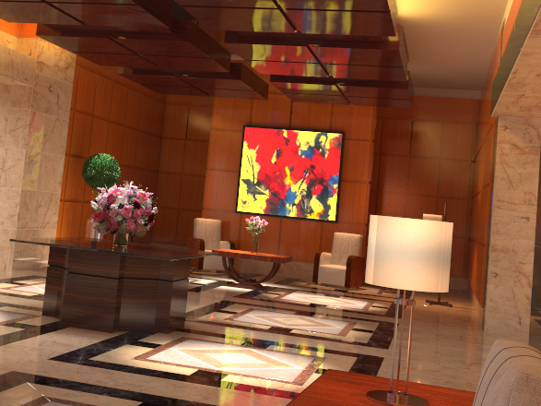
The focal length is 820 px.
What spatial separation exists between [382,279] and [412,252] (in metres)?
0.16

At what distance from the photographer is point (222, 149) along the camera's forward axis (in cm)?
1622

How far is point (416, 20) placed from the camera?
1185 cm

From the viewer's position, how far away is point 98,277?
751 centimetres

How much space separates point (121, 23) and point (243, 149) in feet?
22.2

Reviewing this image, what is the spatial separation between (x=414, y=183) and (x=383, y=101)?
4001mm

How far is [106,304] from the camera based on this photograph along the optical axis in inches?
295

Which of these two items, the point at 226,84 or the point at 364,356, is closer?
the point at 364,356

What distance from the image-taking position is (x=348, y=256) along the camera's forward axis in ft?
48.1

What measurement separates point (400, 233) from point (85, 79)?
12.0m

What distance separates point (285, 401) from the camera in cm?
557

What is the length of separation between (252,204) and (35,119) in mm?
5188

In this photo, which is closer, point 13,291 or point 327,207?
point 13,291

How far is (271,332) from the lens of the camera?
859cm

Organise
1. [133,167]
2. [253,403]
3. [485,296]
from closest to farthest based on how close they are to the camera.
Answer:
[253,403]
[485,296]
[133,167]

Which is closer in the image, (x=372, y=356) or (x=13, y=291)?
(x=372, y=356)

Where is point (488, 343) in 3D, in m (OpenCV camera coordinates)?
(2.43, 1.56, 9.56)

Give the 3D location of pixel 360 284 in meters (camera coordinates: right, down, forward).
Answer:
(1.60, 1.44, 14.97)

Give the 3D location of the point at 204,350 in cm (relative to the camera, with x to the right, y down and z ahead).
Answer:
(-58, 126, 714)

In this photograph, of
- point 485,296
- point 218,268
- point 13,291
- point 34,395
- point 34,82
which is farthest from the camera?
point 218,268

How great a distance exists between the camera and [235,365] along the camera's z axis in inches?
260

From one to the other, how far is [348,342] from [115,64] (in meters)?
6.27

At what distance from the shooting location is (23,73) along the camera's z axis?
1163cm
